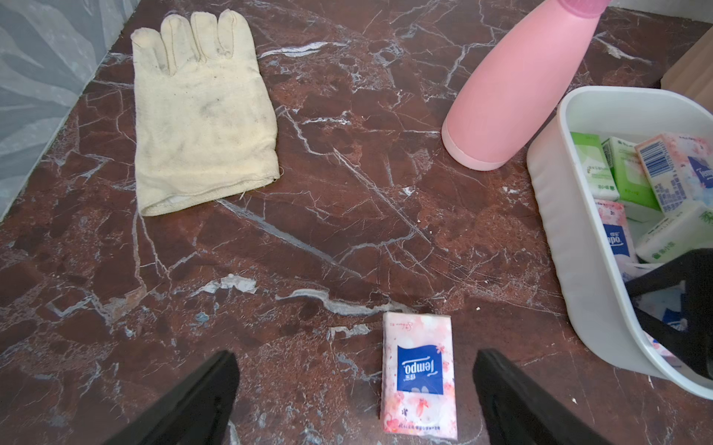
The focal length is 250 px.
Input: Moving a pointer rightward across the image, is the beige glove reached after the pink spray bottle seen at (513,90)?
Output: no
Input: Measuring horizontal pixel position from the image's left edge, is the beige glove nearer to that edge than the pink spray bottle seen at (513,90)?
Output: yes
Input: If the camera focused exactly on the beige glove, would the pink packet seen at (417,376) be blurred because it lies behind the focus or in front of the focus?
Output: in front of the focus
Input: To crop the beige glove out of the photo while keeping the pink packet seen at (417,376), which edge should you trim from: top or bottom?
Output: top
Input: Which would a lidar pulse from the camera bounce back from sooner: the pink packet seen at (417,376) or the beige glove?
Output: the pink packet
